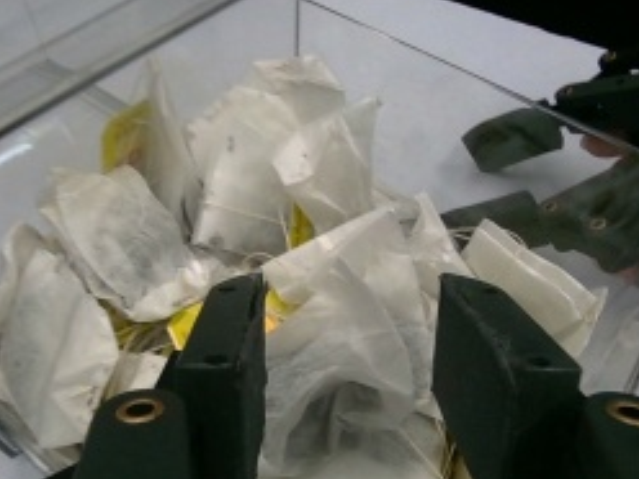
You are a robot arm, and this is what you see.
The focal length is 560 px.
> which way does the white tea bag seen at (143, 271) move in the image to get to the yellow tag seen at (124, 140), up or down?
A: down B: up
B: up
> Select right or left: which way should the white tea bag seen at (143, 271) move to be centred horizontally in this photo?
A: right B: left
A: right
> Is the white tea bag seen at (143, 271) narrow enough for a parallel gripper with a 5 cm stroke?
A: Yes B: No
A: Yes
